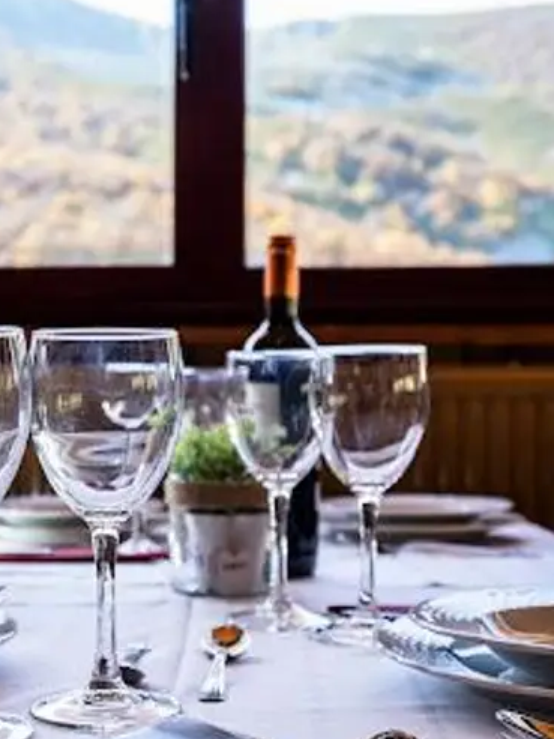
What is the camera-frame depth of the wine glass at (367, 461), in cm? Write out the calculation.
Opposite edges: (371, 343), (371, 643)
Actual span across the line of sight ≈ 21.5 cm
Span in pixels = 643 - 343 = 300 px
Focal length ≈ 1480 px
Distance = focal length × actual span / span in pixels = 1480 × 21.5 / 300 = 106.1 cm
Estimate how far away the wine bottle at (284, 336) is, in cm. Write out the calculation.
Opposite edges: (276, 234), (306, 578)
Actual span across the line of sight ≈ 29.9 cm
Span in pixels = √((306 - 276)² + (578 - 234)²) = 345 px
Distance = focal length × actual span / span in pixels = 1480 × 29.9 / 345 = 128.3 cm
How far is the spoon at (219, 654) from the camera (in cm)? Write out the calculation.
Opposite edges: (236, 622), (201, 701)
Actual span across the line of sight ≈ 5.1 cm
Span in pixels = √((236 - 201)² + (701 - 622)²) = 86 px
Distance = focal length × actual span / span in pixels = 1480 × 5.1 / 86 = 87.8 cm
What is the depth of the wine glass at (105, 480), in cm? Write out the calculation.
Opposite edges: (107, 328), (107, 733)
Actual span across the line of sight ≈ 20.0 cm
Span in pixels = 733 - 328 = 405 px
Distance = focal length × actual span / span in pixels = 1480 × 20.0 / 405 = 73.1 cm
